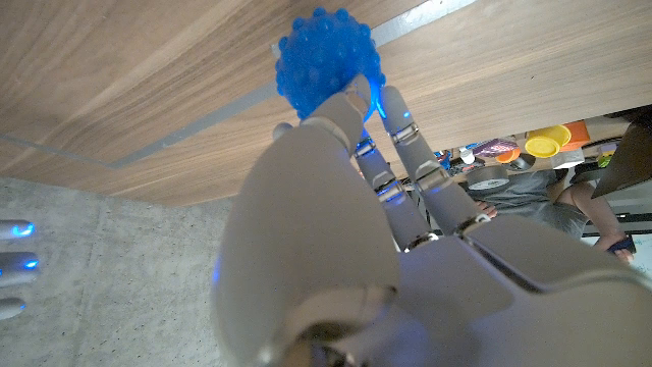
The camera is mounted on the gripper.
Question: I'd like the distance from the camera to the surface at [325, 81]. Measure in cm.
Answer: I'd say 12.4 centimeters.

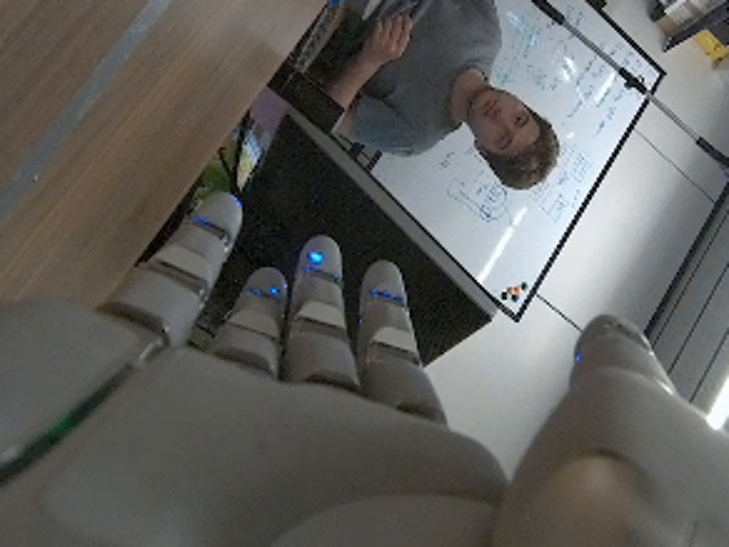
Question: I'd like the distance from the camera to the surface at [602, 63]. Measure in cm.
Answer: I'd say 220.9 centimeters.

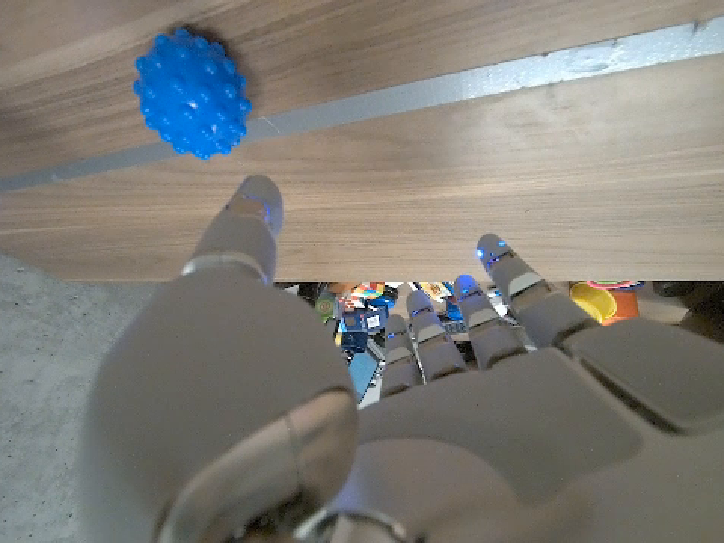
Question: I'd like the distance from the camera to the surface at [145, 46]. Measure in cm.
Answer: I'd say 20.5 centimeters.

